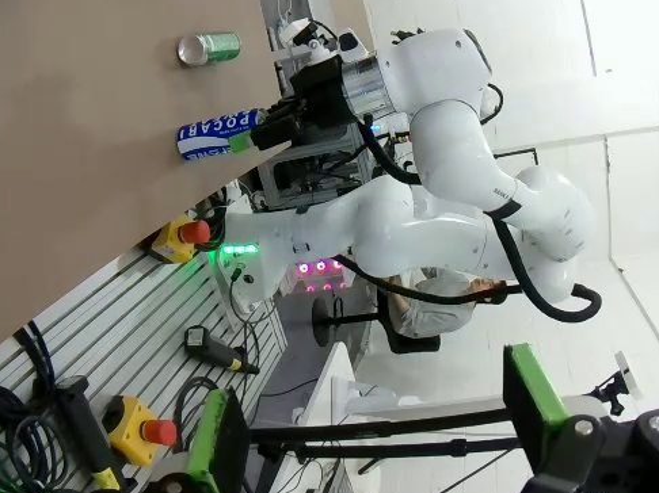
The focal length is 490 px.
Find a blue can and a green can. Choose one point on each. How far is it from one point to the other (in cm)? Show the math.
Blue can: pixel (202, 138), depth ≈ 66.3 cm
Green can: pixel (202, 48), depth ≈ 68.4 cm
Gap in the image plane ≈ 14.3 cm
Depth gap = 68.4 − 66.3 = 2.1 cm
Straight-line distance = √(gap in the image plane² + depth gap²) = √(14.3² + 2.1²) = 14.5 cm
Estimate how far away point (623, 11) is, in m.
3.514
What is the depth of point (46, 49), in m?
0.437
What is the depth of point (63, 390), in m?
0.521
